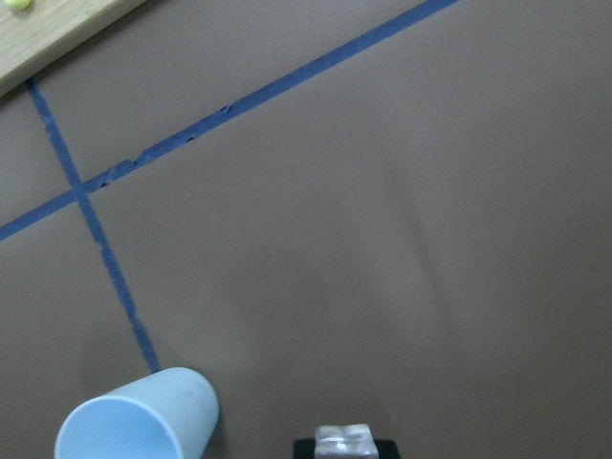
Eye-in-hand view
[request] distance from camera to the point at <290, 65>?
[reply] 303 mm.
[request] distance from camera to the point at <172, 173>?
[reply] 320 mm.
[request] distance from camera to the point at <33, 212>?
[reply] 340 mm.
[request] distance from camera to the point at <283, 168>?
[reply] 305 mm.
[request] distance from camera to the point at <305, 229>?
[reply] 304 mm.
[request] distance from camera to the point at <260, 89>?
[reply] 307 mm.
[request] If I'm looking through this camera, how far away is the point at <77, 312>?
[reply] 336 mm.
